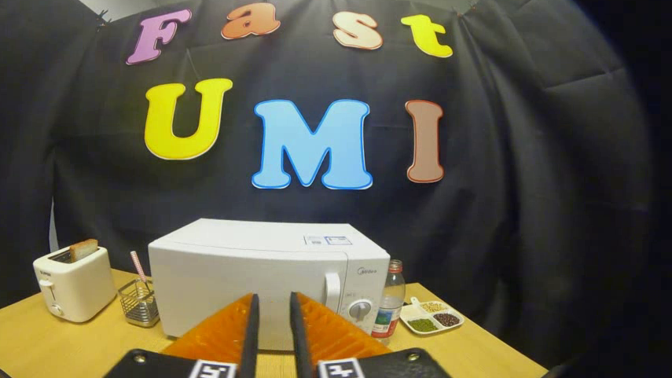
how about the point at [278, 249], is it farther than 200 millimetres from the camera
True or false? True
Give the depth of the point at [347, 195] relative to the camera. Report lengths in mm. 741 millimetres
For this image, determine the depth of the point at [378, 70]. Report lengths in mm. 761 millimetres
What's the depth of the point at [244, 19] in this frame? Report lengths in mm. 724 millimetres
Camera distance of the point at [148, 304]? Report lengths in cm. 39.3 centimetres
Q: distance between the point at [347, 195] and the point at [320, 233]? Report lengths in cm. 25.0 centimetres
